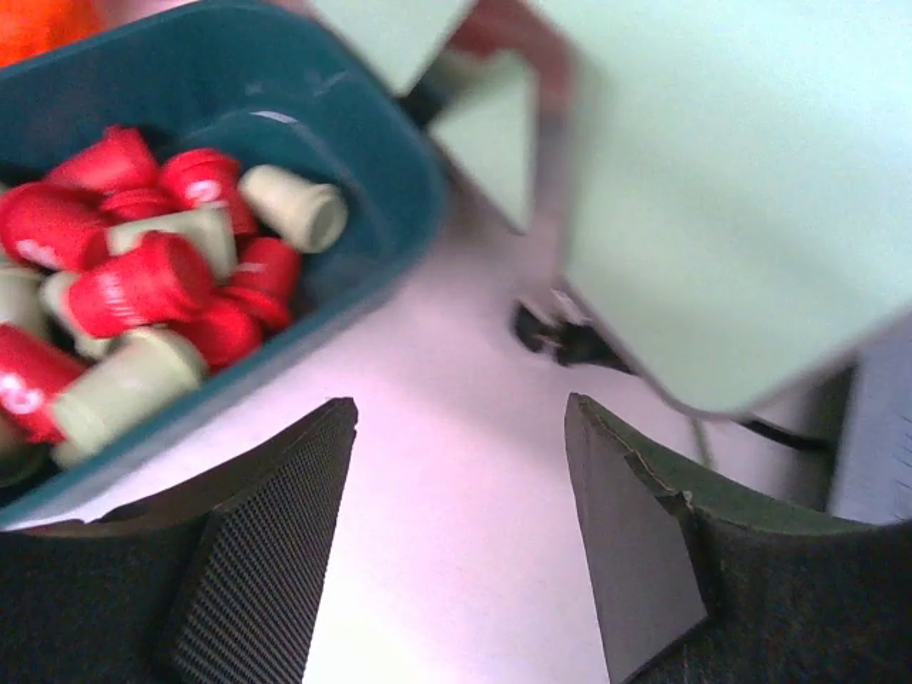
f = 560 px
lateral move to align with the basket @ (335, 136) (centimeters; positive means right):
-6.1
